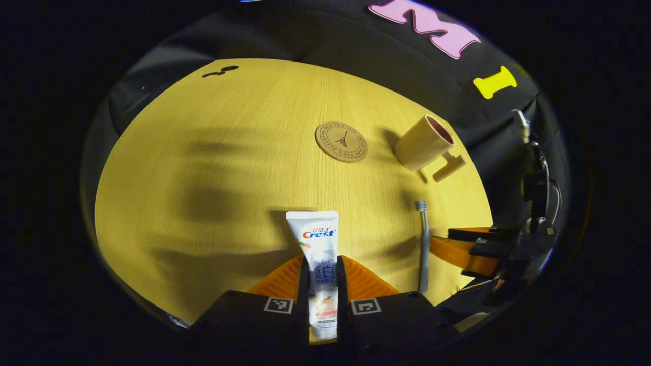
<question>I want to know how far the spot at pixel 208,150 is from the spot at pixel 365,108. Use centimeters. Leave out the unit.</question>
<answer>34.8</answer>
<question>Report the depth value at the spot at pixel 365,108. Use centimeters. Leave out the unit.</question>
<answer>34.8</answer>
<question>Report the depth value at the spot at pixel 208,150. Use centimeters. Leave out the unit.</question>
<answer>17.5</answer>
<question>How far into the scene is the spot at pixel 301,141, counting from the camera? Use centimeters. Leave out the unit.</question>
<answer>23.4</answer>
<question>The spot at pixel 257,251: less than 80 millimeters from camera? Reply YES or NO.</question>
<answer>NO</answer>
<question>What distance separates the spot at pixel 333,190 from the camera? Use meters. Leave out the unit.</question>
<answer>0.211</answer>
